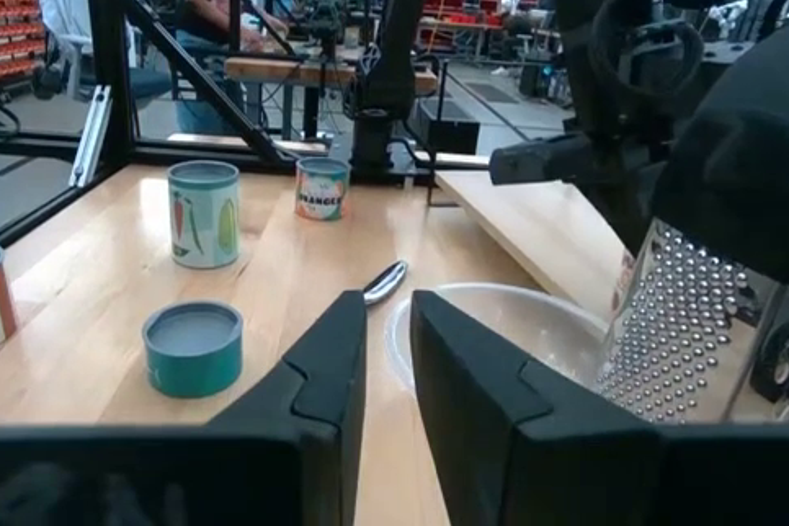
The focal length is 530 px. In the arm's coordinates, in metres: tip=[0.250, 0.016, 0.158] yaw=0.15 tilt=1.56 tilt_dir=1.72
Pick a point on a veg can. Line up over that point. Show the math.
Veg can: at (205, 180)
Where the gripper would land: below the picture
Offset right in the picture ≈ -0.128 m
Offset up in the picture ≈ 0.360 m
Picture right, in the arm's axes = (cos(yaw), sin(yaw)) = (cos(0.15), sin(0.15)) = (0.989, 0.149)
Picture up, in the arm's axes = (-sin(yaw), cos(yaw)) = (-0.149, 0.989)
Move = offset right × picture right + offset up × picture up = -0.128 × (0.989, 0.149) + 0.360 × (-0.149, 0.989) = (-0.180, 0.337) m
Goal = tip + move = (0.250, 0.016) + (-0.180, 0.337) = (0.070, 0.353) m
Length of the move = √((-0.180)² + 0.337²) = 0.382 m
Lined up before the move (within 0.02 m)? 0.382 ≥ 0.02, so no
